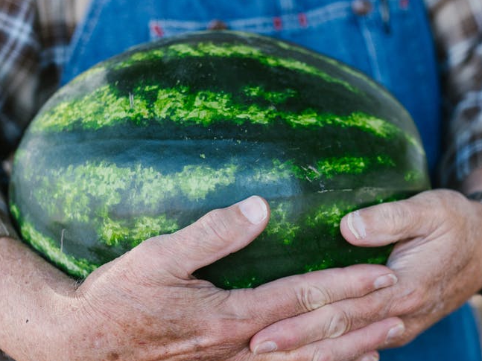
From this vantage point, how far off is the surface at (367, 224)? Tell me briefly. Depth: 56.2 centimetres.
From this vantage point, how far off is the surface at (415, 246)? Tell me briefly. Depth: 60.9 centimetres.
From this vantage point, how far off is the watermelon? Tell me briefly. Depth: 55.6 centimetres.
From this vantage point, how far off is the surface at (147, 86)? Tell me briefly. Depth: 58.2 centimetres.
